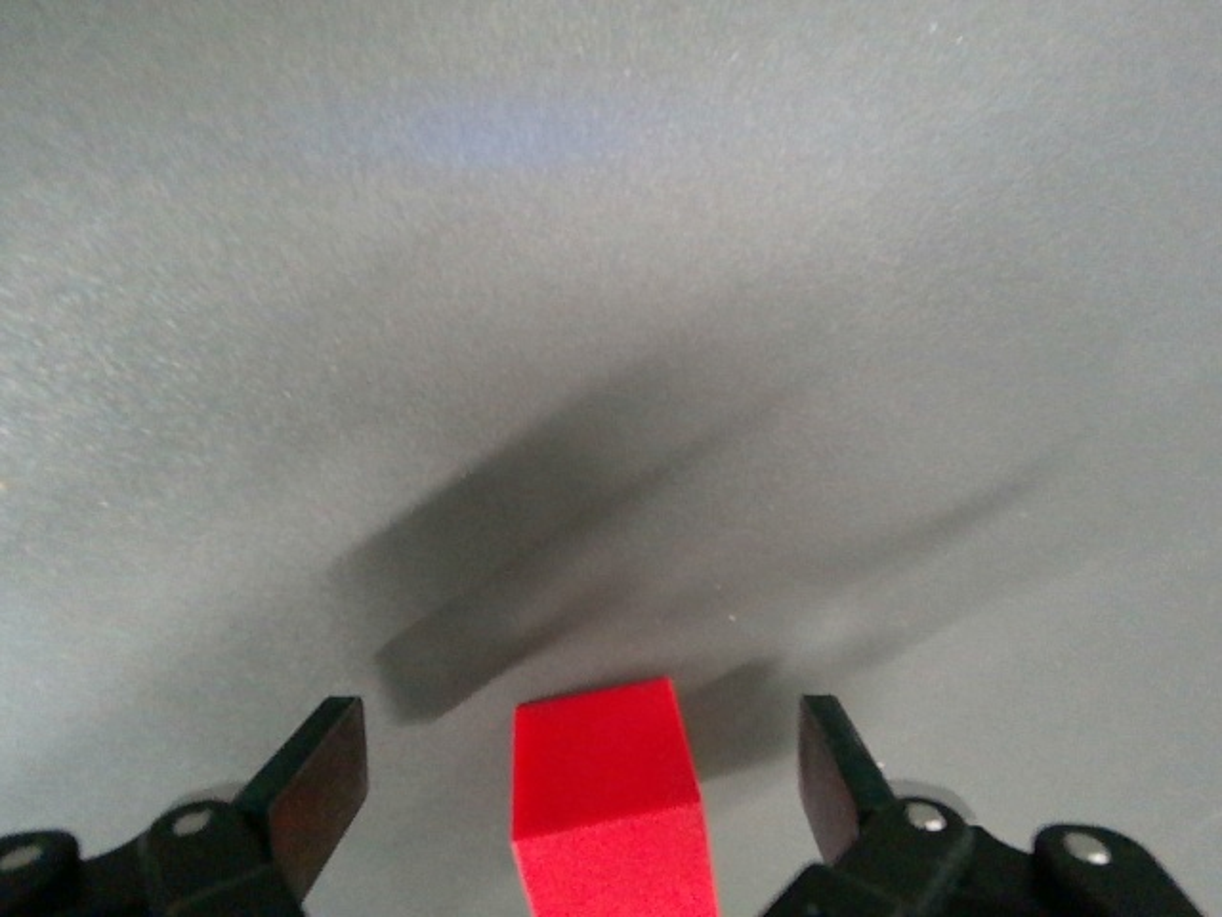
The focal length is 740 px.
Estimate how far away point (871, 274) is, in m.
0.136
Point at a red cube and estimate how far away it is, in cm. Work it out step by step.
Position in the image: (608, 816)
Endpoints: (511, 826), (700, 795)
Span in pixels = sqrt((700 - 511)**2 + (826 - 795)**2) = 192 px
Actual span ~ 3.4 cm
Distance = focal length * actual span / span in pixels = 740 * 3.4 / 192 = 13.1 cm
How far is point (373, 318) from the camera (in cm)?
12.7
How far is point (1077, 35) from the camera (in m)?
0.125
